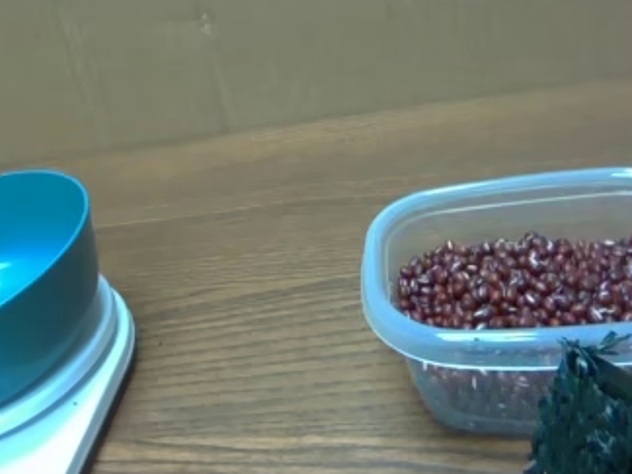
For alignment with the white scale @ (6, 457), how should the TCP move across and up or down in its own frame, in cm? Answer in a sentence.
Aligning the claw with the white scale @ (6, 457) in the end effector's frame takes 11.7 centimetres to the left and 19.1 centimetres down.
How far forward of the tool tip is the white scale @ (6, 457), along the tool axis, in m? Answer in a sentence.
The approach-axis offset between the TCP and the white scale @ (6, 457) is 0.142 metres.
